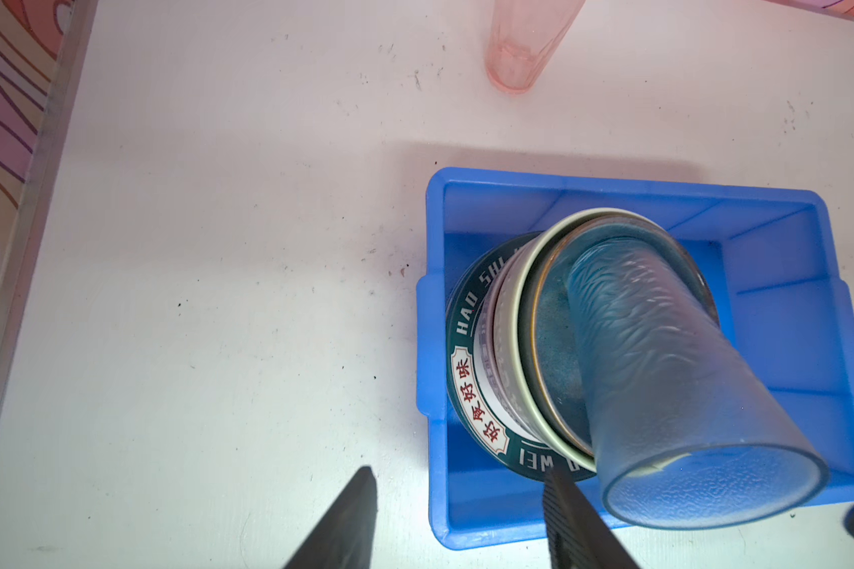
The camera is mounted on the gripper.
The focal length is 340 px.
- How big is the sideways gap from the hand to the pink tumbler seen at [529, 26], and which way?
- To line the gripper up with the pink tumbler seen at [529, 26], it needs to move 6.6 centimetres to the right.
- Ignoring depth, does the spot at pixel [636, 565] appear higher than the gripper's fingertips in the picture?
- No.
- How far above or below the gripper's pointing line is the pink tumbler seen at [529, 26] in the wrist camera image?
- The end-effector-frame vertical offset from the gripper line to the pink tumbler seen at [529, 26] comes out to 15.4 centimetres up.
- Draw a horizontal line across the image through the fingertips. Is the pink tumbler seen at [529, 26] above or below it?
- In the image, the pink tumbler seen at [529, 26] is above the fingertips.
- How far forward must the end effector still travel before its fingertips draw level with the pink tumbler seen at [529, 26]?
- The remaining forward travel before the fingers are even with the pink tumbler seen at [529, 26] is 30.6 centimetres.
